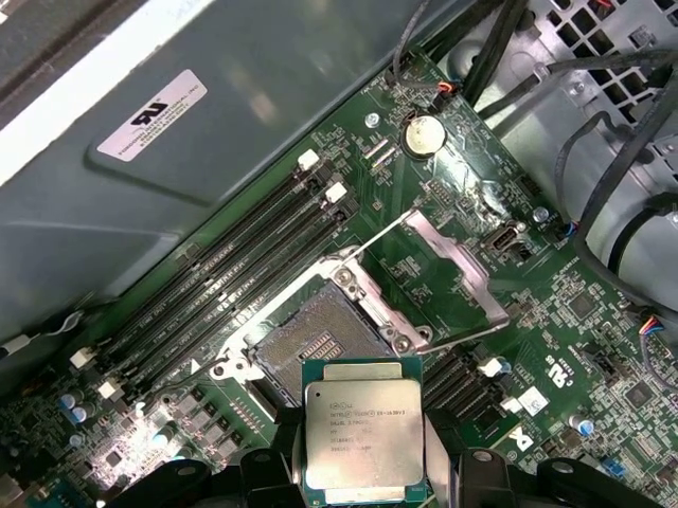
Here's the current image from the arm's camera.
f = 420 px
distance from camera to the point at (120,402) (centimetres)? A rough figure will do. 20 cm or so.
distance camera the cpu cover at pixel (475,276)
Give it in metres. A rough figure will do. I'd say 0.22 m.
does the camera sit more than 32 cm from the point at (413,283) No.
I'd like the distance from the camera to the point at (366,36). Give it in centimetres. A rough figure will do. About 17 cm.
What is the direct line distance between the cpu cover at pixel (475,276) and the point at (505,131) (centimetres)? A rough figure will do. 8 cm
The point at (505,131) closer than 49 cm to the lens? Yes.
